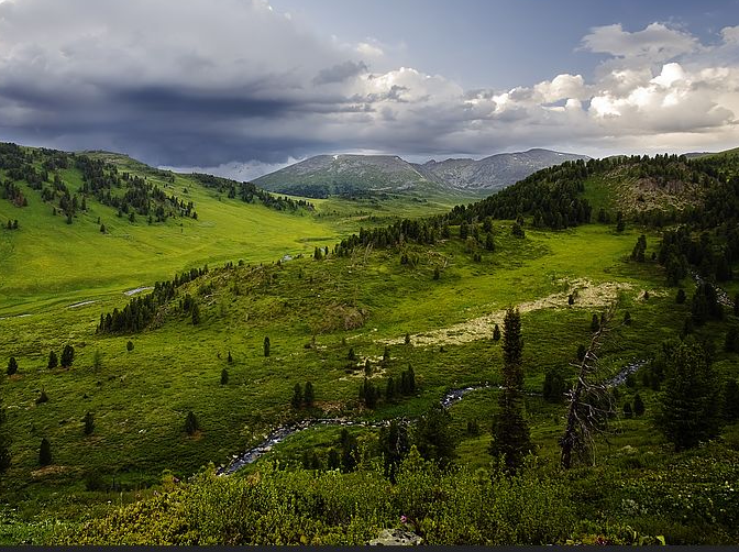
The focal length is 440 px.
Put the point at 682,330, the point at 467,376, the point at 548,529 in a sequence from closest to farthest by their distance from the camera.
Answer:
the point at 548,529, the point at 467,376, the point at 682,330

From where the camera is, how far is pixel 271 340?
77.8 meters

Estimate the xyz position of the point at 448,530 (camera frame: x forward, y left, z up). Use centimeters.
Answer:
(1314, -217, -734)

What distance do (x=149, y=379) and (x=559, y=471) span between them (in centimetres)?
5587

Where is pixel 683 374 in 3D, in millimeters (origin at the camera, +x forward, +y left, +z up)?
(33196, -21737, -6927)

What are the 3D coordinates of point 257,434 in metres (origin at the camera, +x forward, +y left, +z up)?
(47.51, 12.38, -17.41)

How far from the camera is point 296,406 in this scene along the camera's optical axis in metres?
53.3

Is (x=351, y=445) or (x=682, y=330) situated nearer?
(x=351, y=445)

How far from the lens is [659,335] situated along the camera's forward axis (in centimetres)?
7614

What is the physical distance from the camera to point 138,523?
13.6 metres

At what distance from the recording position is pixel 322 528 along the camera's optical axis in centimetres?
1346

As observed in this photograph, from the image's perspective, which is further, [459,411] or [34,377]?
[34,377]

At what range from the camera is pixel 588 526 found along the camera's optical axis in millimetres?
14314

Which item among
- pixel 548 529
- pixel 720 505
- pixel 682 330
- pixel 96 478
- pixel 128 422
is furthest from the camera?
pixel 682 330

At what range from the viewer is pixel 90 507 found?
78.5ft

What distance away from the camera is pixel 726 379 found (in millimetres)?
51451

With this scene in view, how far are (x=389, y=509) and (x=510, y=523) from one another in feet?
12.5

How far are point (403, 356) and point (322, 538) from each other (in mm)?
55865

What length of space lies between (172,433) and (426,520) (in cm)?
4155

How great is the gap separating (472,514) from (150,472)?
36270 millimetres

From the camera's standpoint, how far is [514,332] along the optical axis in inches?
1279

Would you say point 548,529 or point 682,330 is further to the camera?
point 682,330

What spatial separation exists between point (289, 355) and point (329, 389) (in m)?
14.6
